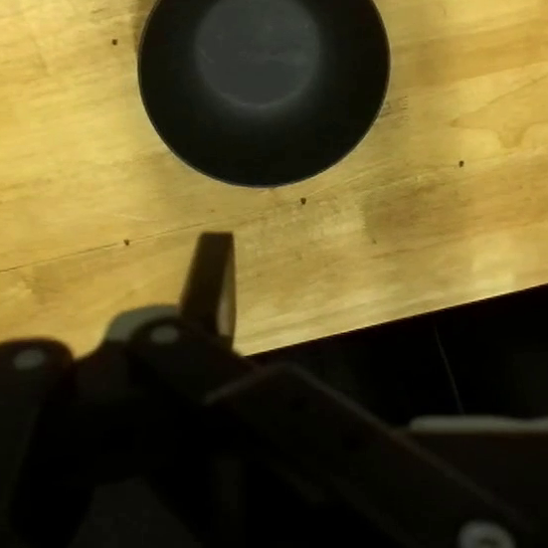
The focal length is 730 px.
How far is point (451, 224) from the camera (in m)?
0.619
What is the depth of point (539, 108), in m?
0.581
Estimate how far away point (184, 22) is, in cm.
49.6
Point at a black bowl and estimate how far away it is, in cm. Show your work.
Location: (264, 50)
Endpoints: (138, 64), (389, 64)
Size in pixels = 389 - 138 = 251 px
True size ≈ 16.8 cm
Distance = focal length × true size / size in pixels = 730 × 16.8 / 251 = 48.9 cm
